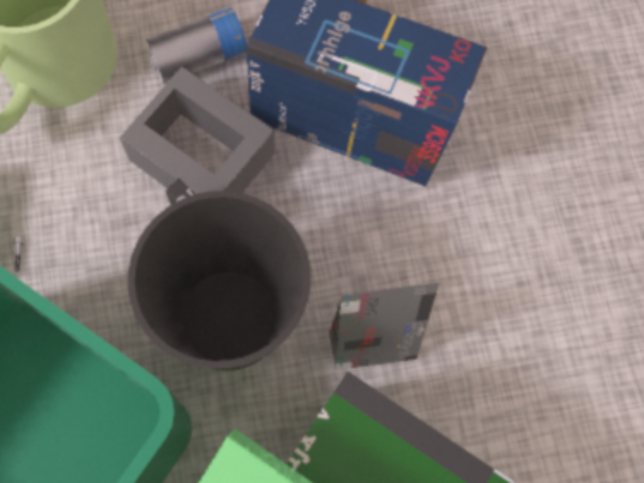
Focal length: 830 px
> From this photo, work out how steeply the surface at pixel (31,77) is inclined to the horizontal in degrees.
90
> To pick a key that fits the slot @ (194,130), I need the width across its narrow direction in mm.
25
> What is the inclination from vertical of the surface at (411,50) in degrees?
90
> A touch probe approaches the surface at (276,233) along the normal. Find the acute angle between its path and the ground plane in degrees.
8
